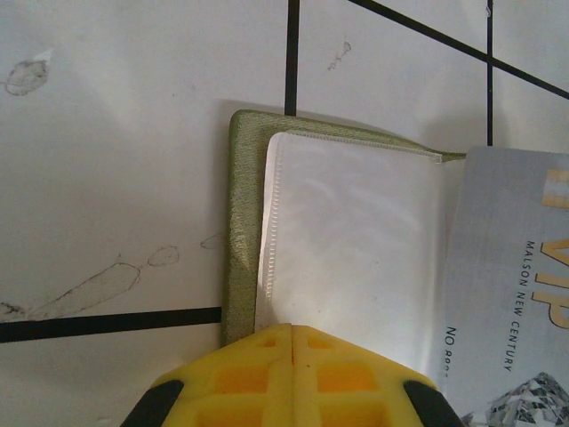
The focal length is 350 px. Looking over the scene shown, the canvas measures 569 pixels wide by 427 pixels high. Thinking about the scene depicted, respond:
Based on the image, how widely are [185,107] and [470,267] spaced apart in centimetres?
10.1

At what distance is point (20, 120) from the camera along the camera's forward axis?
7.1cm

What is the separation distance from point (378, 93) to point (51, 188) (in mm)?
100

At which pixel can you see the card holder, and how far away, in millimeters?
(238, 231), 92 millimeters

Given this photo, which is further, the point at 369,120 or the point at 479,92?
the point at 479,92

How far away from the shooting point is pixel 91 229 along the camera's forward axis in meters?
0.076

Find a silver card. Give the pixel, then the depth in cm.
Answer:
[511, 294], 10.6 cm

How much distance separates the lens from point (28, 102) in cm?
7.1

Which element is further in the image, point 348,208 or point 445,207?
point 445,207

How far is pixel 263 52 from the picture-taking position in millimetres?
98

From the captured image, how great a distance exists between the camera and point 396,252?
116 millimetres

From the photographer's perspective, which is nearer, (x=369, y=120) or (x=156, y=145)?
(x=156, y=145)

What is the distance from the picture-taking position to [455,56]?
0.141 meters

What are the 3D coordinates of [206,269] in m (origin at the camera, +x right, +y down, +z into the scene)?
(-0.019, 0.014, 0.089)

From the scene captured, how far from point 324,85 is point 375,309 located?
0.234 ft

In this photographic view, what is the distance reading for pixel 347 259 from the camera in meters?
0.107

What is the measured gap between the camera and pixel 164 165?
8.4 cm

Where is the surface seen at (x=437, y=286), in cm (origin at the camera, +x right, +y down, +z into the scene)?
(5.4, 2.5, 12.2)

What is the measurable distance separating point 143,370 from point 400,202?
0.298 ft
